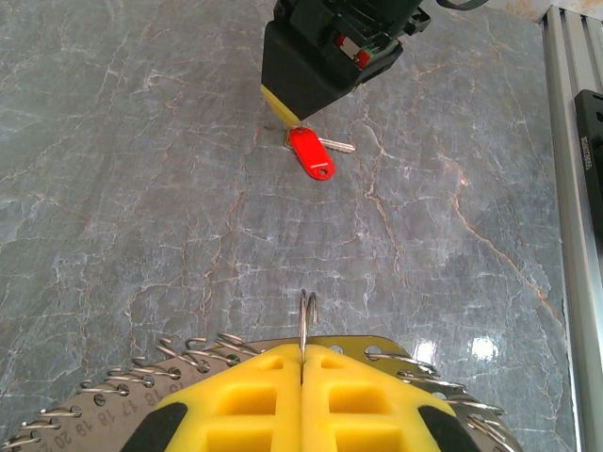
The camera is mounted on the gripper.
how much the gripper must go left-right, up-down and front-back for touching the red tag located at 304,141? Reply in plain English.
0.001 m to the right, 0.010 m up and 0.202 m forward in the gripper frame.
